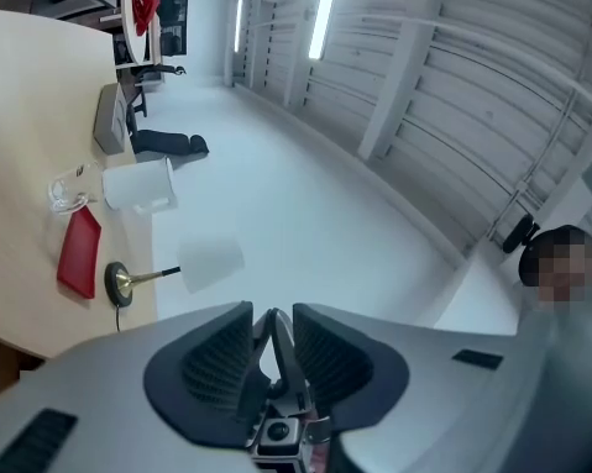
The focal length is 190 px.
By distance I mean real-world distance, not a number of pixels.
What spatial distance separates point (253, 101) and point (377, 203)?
337.7cm

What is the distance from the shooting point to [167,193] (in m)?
0.569

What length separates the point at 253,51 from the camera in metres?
2.983

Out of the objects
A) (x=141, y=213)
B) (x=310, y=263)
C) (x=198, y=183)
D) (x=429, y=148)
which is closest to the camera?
(x=141, y=213)

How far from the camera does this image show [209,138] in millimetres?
1865

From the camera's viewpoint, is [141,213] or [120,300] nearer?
[120,300]

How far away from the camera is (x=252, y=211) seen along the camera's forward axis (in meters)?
1.292

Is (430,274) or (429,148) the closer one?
(430,274)

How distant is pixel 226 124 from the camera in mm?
2227

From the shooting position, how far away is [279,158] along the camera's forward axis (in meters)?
1.844

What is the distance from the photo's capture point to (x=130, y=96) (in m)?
2.384

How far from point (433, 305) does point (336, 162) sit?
5.469 feet

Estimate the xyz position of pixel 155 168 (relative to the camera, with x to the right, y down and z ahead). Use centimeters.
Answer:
(-47.4, -22.0, 50.1)

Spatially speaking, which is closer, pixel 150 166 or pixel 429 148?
pixel 150 166

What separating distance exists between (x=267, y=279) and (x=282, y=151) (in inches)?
60.29

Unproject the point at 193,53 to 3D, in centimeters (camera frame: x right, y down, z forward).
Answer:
(-269.9, -495.5, 318.2)

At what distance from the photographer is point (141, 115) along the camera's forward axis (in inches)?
82.11

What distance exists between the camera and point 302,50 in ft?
6.754

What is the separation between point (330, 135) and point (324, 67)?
122.6 centimetres

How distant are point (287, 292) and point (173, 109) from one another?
139.61 inches

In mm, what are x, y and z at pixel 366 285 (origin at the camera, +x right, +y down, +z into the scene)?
(421, 300, 1111)

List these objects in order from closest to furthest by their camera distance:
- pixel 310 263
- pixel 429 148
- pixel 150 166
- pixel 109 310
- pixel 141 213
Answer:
pixel 109 310 → pixel 150 166 → pixel 141 213 → pixel 310 263 → pixel 429 148

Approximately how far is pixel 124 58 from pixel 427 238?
16.421 ft
